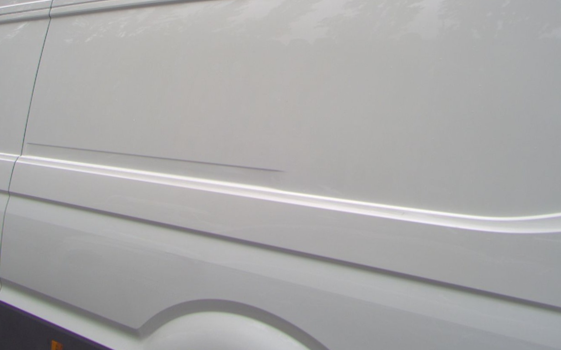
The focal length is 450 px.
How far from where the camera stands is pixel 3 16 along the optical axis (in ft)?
8.03

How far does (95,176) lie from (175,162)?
0.52 metres

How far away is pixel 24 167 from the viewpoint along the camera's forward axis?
2119mm

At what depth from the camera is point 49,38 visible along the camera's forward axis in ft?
7.27

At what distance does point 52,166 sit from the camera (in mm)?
2051

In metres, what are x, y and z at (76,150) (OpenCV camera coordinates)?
(-0.93, -0.11, 2.01)

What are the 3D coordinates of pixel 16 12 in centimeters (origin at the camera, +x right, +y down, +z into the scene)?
(-146, -87, 240)

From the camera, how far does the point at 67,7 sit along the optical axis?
7.10 feet

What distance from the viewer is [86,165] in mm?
1951

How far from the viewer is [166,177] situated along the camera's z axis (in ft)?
5.84

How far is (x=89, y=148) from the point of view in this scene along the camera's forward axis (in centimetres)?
198

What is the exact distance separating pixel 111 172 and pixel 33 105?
2.51 feet

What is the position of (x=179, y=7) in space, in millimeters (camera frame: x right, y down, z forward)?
(-382, -606, 1661)

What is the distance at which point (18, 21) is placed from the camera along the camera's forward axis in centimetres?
237
